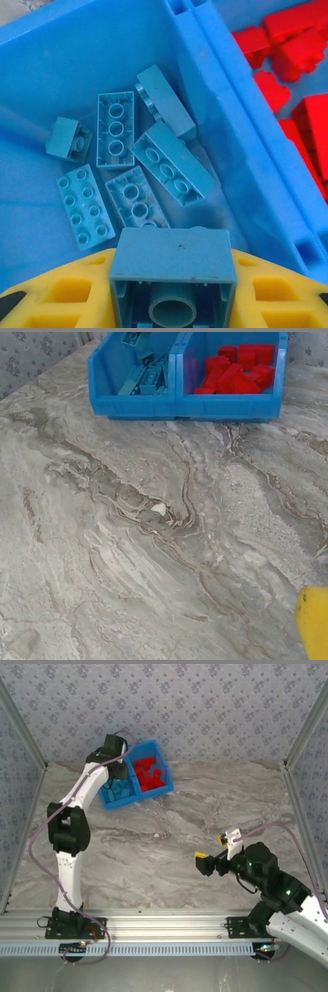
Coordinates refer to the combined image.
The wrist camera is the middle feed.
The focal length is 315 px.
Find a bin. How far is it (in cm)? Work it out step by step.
Position in the image: (186, 407)
Endpoints: (88, 357), (286, 357)
Size in the image = 286 - 88 = 198 px
True size ~ 30.3 cm
Distance = focal length * true size / size in the image = 315 * 30.3 / 198 = 48.2 cm
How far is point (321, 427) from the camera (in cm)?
45.8
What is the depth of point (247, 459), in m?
0.446
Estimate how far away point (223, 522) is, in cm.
38.3
